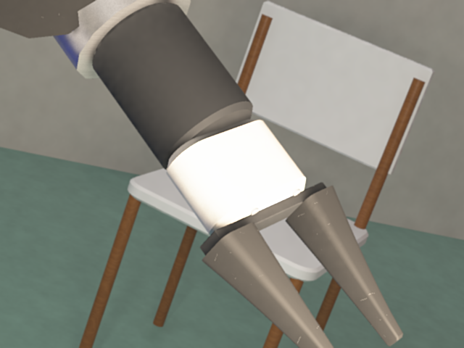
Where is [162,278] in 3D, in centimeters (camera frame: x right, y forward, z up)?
(-19.4, 287.0, -28.8)

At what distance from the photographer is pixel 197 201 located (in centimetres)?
52.2

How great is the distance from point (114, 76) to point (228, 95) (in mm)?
62

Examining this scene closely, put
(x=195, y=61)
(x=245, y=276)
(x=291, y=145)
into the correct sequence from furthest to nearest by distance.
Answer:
1. (x=291, y=145)
2. (x=195, y=61)
3. (x=245, y=276)

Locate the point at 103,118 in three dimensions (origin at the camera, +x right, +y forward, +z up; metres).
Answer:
(-0.432, 3.480, 0.186)

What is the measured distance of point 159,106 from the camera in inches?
20.99

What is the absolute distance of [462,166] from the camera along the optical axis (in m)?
4.051

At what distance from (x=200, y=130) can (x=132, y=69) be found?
1.94 inches

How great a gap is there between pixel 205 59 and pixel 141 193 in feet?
5.167

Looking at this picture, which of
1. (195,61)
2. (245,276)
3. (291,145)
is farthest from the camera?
(291,145)

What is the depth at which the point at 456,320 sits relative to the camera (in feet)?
10.933

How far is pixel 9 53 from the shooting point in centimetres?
328.7

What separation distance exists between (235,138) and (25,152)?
2972 mm

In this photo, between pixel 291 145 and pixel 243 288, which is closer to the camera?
pixel 243 288

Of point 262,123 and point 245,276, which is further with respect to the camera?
point 262,123

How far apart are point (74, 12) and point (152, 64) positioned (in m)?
0.051

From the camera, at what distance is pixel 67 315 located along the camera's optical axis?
248.6cm

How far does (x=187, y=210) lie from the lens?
207.5 centimetres

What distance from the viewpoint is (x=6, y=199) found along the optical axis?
301.8 centimetres

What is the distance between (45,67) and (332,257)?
9.512ft

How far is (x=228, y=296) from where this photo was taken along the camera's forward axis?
9.524ft

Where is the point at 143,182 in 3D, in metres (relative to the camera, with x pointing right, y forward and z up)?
(-0.183, 2.138, -0.017)

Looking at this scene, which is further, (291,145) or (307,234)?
(291,145)
